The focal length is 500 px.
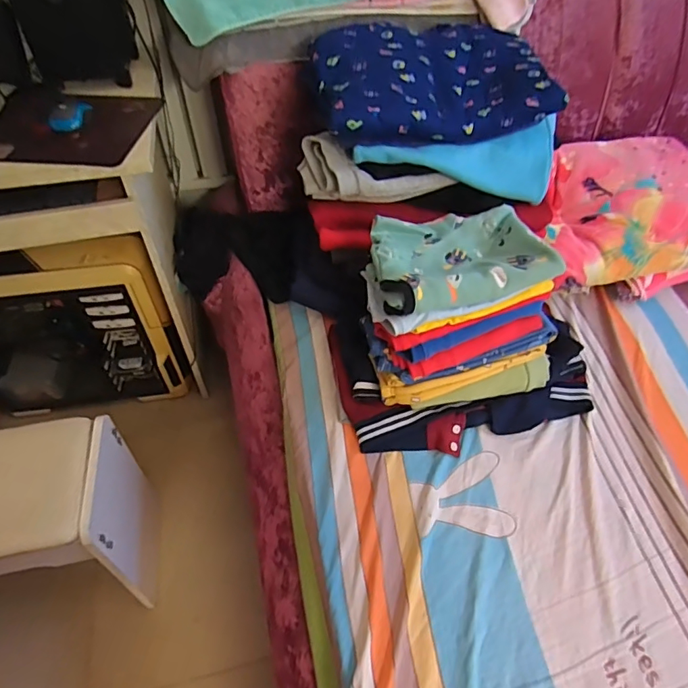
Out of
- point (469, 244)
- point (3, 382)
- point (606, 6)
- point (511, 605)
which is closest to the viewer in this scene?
point (511, 605)

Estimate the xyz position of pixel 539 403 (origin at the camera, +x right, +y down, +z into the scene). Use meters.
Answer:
(0.336, 0.103, 0.850)

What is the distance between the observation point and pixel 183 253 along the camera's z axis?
118.0cm

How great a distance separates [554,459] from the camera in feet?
2.662

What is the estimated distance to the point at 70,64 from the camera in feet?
2.955

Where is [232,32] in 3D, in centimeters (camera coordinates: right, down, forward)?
(-20.3, -57.0, 90.5)

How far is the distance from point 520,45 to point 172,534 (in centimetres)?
118.8

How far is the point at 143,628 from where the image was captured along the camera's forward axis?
0.983 m

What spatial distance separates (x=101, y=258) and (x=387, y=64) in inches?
26.84

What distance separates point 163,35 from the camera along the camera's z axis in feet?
3.494

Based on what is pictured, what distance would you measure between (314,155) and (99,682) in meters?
1.067

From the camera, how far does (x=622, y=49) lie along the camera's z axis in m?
1.088

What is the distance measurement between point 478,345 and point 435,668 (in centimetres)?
45.1

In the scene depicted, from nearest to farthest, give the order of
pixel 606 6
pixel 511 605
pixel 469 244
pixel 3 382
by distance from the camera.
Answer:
pixel 511 605 < pixel 469 244 < pixel 606 6 < pixel 3 382

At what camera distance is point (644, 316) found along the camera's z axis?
103.1 centimetres

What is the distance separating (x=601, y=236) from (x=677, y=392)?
12.79 inches

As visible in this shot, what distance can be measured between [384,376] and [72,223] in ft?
2.029

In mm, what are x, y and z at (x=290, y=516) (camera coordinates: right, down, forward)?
(-87, 283, 814)

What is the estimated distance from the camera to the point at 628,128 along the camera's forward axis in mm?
1181

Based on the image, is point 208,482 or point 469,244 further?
point 208,482

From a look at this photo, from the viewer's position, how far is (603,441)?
2.764 ft

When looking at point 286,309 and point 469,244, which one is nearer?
point 469,244

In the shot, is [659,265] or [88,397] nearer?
[659,265]
